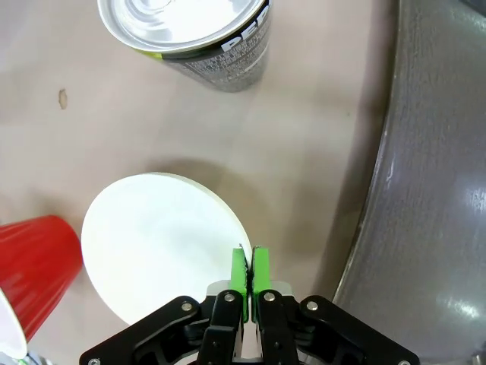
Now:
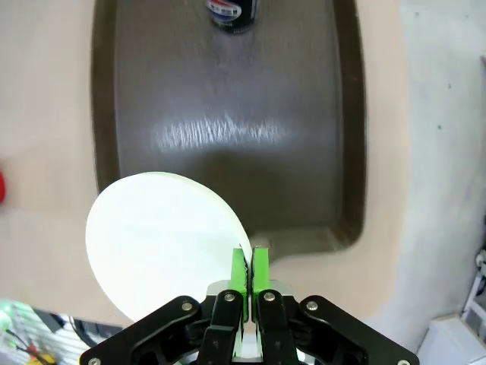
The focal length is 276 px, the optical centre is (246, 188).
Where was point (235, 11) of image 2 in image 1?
moved
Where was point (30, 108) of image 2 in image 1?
[178, 162]
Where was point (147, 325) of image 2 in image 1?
on the gripper
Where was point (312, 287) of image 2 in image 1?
out of view
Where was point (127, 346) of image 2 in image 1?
on the gripper
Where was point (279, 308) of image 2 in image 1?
on the gripper
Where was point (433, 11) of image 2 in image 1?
out of view
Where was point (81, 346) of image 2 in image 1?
out of view
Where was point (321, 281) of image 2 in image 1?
out of view
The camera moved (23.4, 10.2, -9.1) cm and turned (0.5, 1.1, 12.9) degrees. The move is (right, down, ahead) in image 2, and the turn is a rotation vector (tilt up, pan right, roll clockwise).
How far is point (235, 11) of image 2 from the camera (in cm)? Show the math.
Match in image 1: it moved, so can't triangulate
Estimated depth ≈ 19.9 cm
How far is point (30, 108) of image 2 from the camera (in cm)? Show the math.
Match in image 1: (178, 162)
Lens distortion: too large to triangulate
Estimated depth ≈ 27.6 cm
